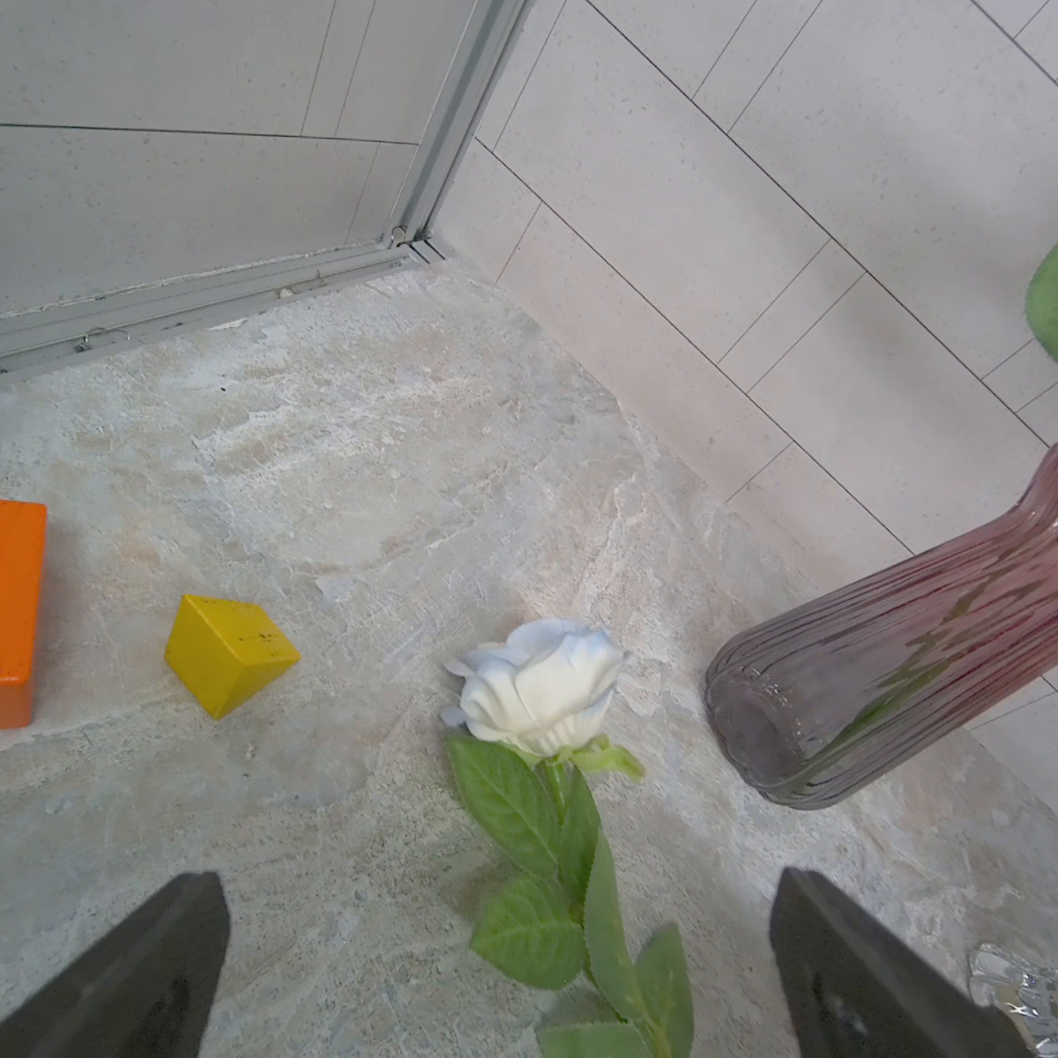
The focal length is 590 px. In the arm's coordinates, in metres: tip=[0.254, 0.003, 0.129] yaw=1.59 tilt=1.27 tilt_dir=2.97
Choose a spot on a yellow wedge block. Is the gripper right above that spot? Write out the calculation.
Yellow wedge block: at (228, 648)
Spot straight below the gripper: (282, 1000)
Error right in the picture ≈ -0.047 m
Error up in the picture ≈ 0.077 m
Picture right, in the arm's axes = (cos(yaw), sin(yaw)) = (cos(1.59), sin(1.59)) = (-0.019, 1.000)
Picture up, in the arm's axes = (-sin(yaw), cos(yaw)) = (-1.000, -0.019)
Move = error right · picture right + error up · picture up = -0.047 · (-0.019, 1.000) + 0.077 · (-1.000, -0.019) = (-0.076, -0.048) m
Goal = tip + move = (0.254, 0.003) + (-0.076, -0.048) = (0.178, -0.045) m
Distance to move = √((-0.076)² + (-0.048)²) = 0.090 m
Lined up (within 0.02 m)? 0.090 ≥ 0.02, so no
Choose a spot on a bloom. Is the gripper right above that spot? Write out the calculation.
Bloom: at (540, 681)
Spot straight below the gripper: (282, 1000)
Error right in the picture ≈ 0.071 m
Error up in the picture ≈ 0.103 m
Picture right, in the arm's axes = (cos(yaw), sin(yaw)) = (cos(1.59), sin(1.59)) = (-0.019, 1.000)
Picture up, in the arm's axes = (-sin(yaw), cos(yaw)) = (-1.000, -0.019)
Move = error right · picture right + error up · picture up = 0.071 · (-0.019, 1.000) + 0.103 · (-1.000, -0.019) = (-0.104, 0.069) m
Goal = tip + move = (0.254, 0.003) + (-0.104, 0.069) = (0.150, 0.072) m
Distance to move = √((-0.104)² + 0.069²) = 0.125 m
Lined up (within 0.02 m)? 0.125 ≥ 0.02, so no
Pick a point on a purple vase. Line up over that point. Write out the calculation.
Purple vase: at (863, 674)
Spot straight below the gripper: (282, 1000)
Error right in the picture ≈ 0.239 m
Error up in the picture ≈ 0.133 m
Picture right, in the arm's axes = (cos(yaw), sin(yaw)) = (cos(1.59), sin(1.59)) = (-0.019, 1.000)
Picture up, in the arm's axes = (-sin(yaw), cos(yaw)) = (-1.000, -0.019)
Move = error right · picture right + error up · picture up = 0.239 · (-0.019, 1.000) + 0.133 · (-1.000, -0.019) = (-0.138, 0.236) m
Goal = tip + move = (0.254, 0.003) + (-0.138, 0.236) = (0.116, 0.239) m
Distance to move = √((-0.138)² + 0.236²) = 0.273 m
Lined up to begin with (within 0.02 m)? 0.273 ≥ 0.02, so no
